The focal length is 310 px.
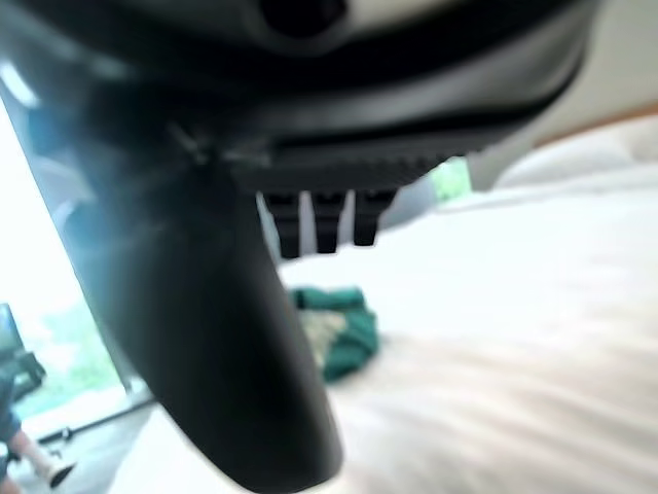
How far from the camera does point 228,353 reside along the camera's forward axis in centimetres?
7.1

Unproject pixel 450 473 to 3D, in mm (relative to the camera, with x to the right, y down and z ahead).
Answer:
(82, 144, 207)

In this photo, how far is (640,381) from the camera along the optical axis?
222 millimetres

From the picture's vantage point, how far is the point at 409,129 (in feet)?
0.18

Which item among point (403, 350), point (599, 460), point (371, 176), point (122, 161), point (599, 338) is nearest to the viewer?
point (122, 161)

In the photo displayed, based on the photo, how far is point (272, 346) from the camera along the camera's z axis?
7.3cm

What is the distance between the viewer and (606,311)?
29.7 cm

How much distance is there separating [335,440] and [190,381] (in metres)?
0.05

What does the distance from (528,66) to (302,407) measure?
0.280 ft

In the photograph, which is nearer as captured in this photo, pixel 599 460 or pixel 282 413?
pixel 282 413

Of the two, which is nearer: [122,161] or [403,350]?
[122,161]

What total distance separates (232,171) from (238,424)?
5.9cm

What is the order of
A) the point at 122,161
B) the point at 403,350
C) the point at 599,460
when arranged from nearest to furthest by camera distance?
the point at 122,161
the point at 599,460
the point at 403,350

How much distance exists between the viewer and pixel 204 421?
73mm

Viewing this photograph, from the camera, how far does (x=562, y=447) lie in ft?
0.67

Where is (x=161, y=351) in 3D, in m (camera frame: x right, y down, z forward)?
(-0.036, 0.021, 0.068)

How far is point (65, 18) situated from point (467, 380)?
318 mm

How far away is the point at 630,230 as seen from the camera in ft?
1.52

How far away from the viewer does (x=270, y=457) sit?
0.256 feet

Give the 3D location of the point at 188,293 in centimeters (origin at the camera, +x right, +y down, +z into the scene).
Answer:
(-2.9, 0.8, 6.5)

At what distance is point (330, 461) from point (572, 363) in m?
0.26

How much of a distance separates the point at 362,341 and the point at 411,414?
9.7cm
